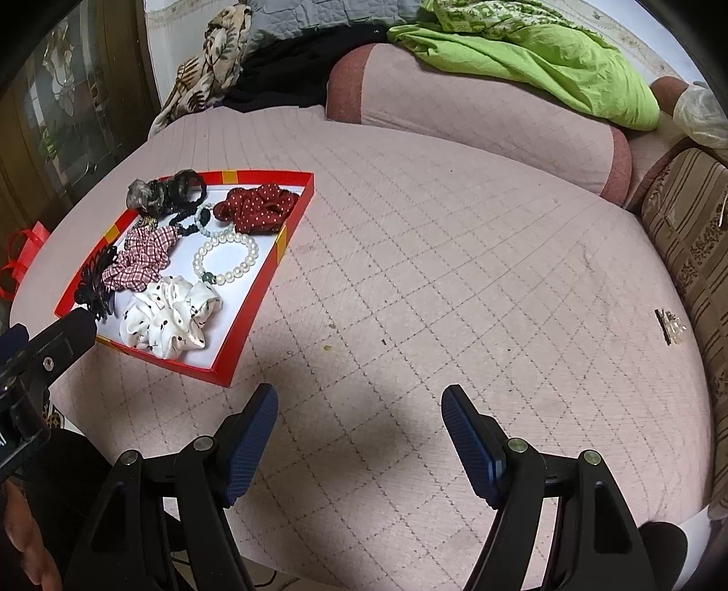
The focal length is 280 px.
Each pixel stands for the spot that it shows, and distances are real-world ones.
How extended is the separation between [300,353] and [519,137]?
0.627 metres

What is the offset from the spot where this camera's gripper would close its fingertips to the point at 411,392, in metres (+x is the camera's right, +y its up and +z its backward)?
(0.036, -0.020, -0.064)

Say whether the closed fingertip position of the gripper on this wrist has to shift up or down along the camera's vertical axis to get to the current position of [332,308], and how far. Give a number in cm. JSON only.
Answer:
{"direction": "up", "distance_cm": 4.1}

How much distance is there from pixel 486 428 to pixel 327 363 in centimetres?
14.1

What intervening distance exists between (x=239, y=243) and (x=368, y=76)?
51.3cm

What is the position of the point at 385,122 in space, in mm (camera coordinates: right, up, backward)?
(59, 433, -521)

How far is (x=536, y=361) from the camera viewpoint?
0.695 feet

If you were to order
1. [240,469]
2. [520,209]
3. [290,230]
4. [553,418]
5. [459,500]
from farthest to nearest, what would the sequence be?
[520,209]
[290,230]
[553,418]
[459,500]
[240,469]

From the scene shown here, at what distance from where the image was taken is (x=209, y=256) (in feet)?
0.830

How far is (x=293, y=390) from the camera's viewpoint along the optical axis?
0.189 m

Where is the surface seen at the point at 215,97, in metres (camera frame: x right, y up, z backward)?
(-0.442, 0.667, -0.580)

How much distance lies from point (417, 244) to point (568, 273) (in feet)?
0.674

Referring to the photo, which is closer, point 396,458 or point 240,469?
point 240,469

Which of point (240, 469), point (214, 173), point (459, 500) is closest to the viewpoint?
point (240, 469)

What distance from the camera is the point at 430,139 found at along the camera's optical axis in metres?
0.482

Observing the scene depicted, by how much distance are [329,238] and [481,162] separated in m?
0.358

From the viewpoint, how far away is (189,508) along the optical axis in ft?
0.149

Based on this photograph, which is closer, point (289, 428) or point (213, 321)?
point (289, 428)

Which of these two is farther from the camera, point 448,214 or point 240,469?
point 448,214

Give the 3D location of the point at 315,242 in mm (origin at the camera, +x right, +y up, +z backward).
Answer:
(-46, 74, -281)

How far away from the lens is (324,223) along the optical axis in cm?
29.8

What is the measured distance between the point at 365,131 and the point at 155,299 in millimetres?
505

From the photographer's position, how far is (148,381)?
0.181 m

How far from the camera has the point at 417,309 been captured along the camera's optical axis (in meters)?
0.238

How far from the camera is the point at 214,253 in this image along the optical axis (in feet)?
0.836

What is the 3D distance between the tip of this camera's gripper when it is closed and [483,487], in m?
0.075

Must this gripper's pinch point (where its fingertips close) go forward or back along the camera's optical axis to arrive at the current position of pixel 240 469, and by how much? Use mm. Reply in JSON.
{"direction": "back", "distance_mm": 62}
